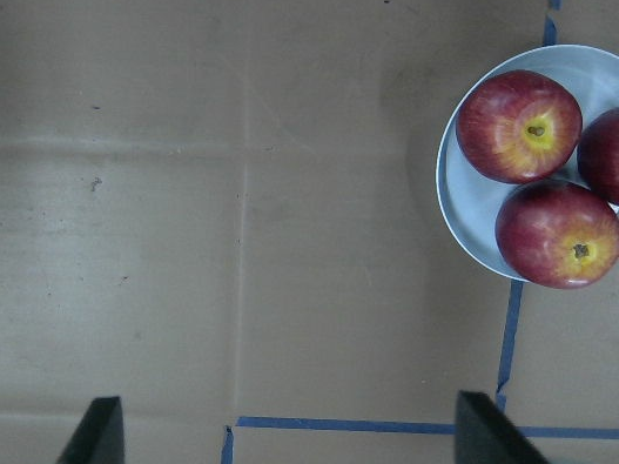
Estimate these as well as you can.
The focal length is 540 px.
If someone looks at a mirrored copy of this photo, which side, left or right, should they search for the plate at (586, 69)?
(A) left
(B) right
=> (A) left
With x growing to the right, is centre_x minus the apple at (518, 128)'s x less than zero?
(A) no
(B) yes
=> (B) yes
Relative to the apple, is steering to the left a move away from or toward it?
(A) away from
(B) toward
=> (A) away from
